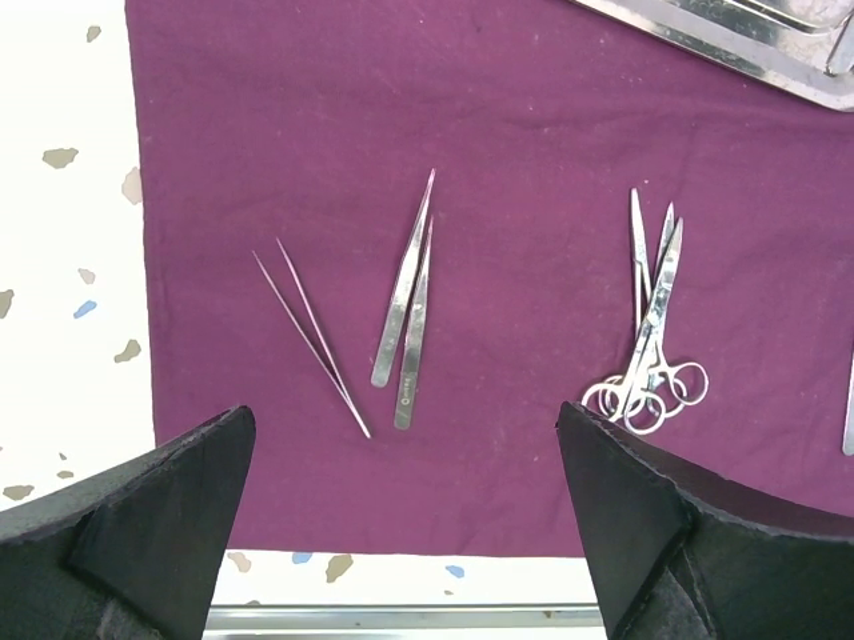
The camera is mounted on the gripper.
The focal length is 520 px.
How far across, left or right, is the cloth at [298, 120] from the jaws? Answer: Close to 6.6 cm to the left.
Given the gripper's current pointing direction, how far ahead of the fingertips is the cloth at [298, 120]? Answer: Close to 19.1 cm.
